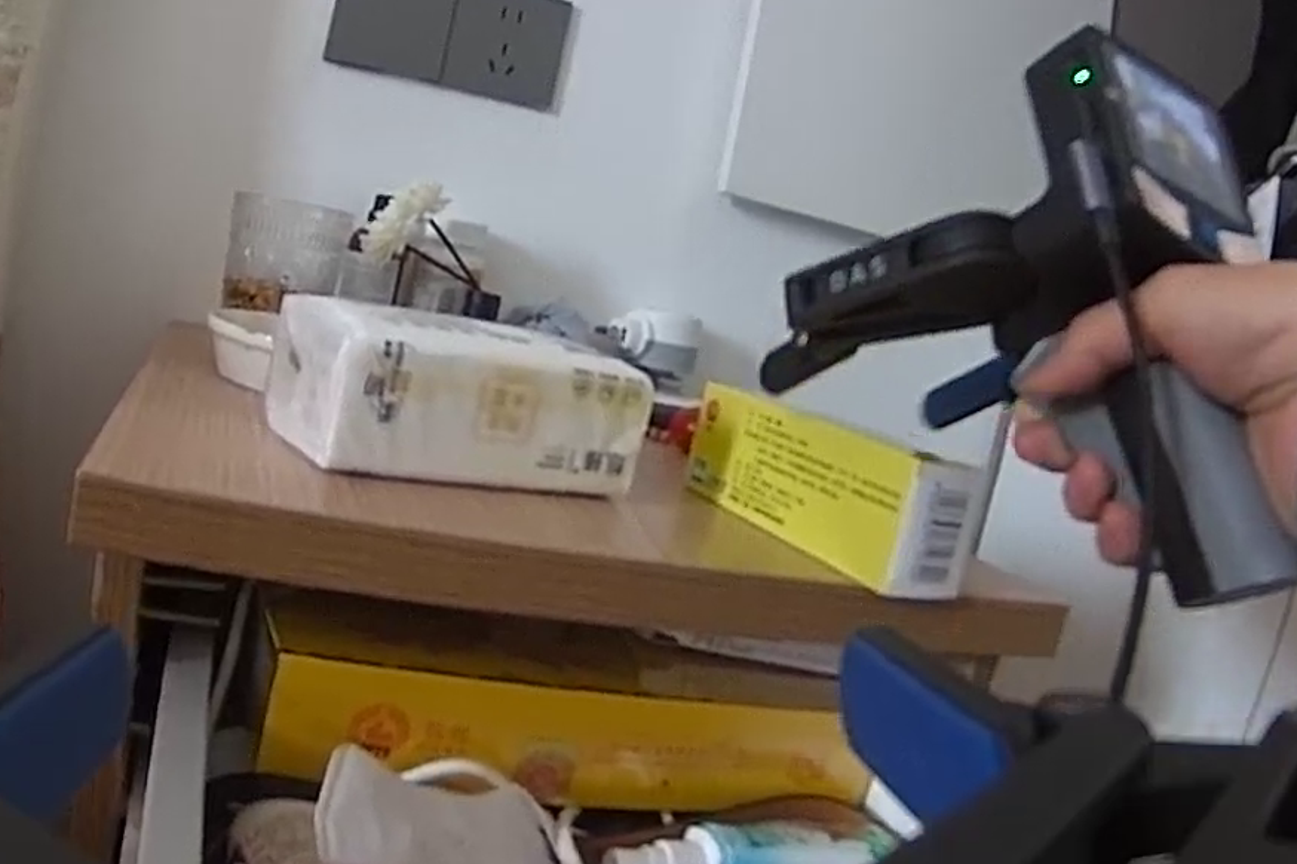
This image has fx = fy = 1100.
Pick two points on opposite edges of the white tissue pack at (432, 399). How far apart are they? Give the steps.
Actual size ≈ 15.4 cm
Edge pixels: (270, 374), (644, 432)
Size in the image = √((644 − 270)² + (432 − 374)²) = 378 px
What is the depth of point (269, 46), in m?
0.742
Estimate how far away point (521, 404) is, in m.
0.422
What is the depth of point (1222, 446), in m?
0.270
